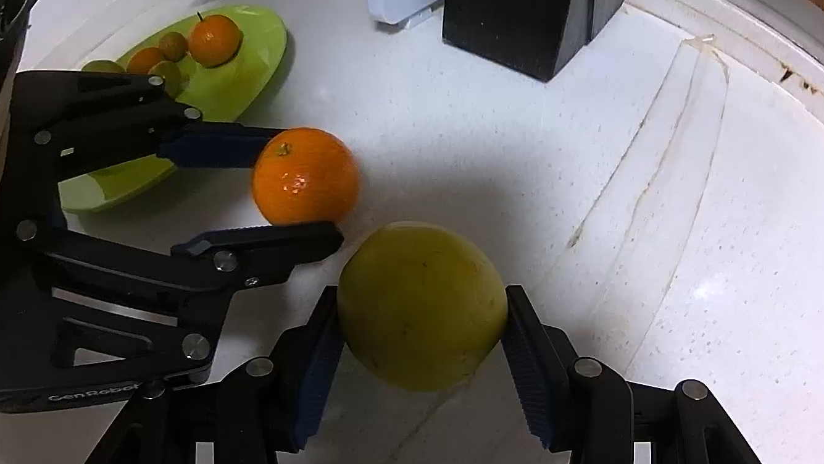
- Drag the plate @ (257, 63) horizontally toward the nearest side edge of the frame. Which of its sides is at the back, right or left?
- Right.
- In normalised coordinates running from -1 at the left edge to +1 at the right edge, is the plate @ (257, 63)'s horizontal coordinate positive or negative?
- Negative.
